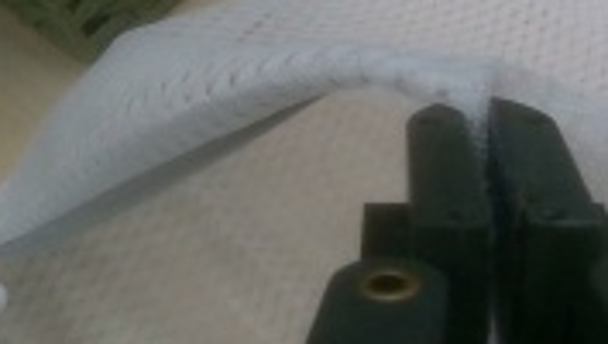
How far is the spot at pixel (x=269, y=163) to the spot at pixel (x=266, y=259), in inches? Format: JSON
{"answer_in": 1.5}
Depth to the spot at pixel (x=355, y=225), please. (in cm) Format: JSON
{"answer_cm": 25.3}
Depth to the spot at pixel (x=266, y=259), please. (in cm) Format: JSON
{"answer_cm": 25.4}
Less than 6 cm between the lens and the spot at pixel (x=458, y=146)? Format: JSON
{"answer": false}
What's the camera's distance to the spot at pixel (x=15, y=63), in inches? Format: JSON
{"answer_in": 12.4}
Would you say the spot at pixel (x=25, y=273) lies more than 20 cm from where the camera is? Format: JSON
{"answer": true}
